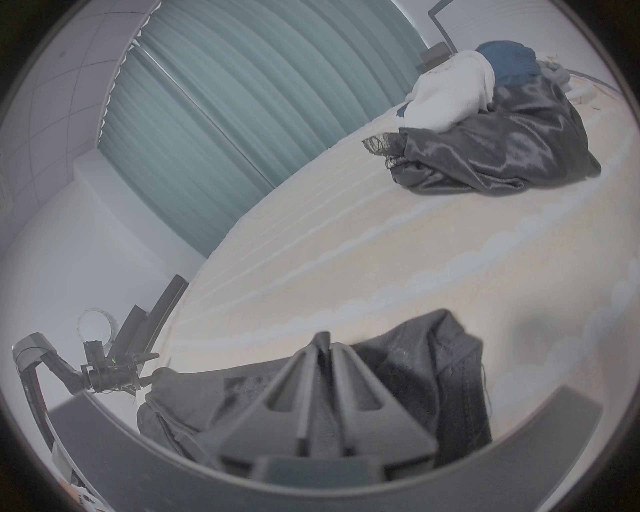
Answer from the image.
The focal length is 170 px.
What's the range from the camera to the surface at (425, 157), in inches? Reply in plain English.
In this image, the depth of the surface at (425, 157) is roughly 5.5in.
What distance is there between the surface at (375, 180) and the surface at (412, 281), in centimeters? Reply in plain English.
From the surface at (375, 180) to the surface at (412, 281) it is 19.5cm.
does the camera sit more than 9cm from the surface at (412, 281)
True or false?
true
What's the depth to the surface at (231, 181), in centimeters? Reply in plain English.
Seen from the camera, the surface at (231, 181) lies at a depth of 147.6cm.
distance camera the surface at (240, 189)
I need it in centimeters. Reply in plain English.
The camera sees the surface at (240, 189) at a depth of 153.5cm.
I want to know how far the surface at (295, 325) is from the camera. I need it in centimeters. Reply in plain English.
From the lens, the surface at (295, 325) is about 15.7cm away.
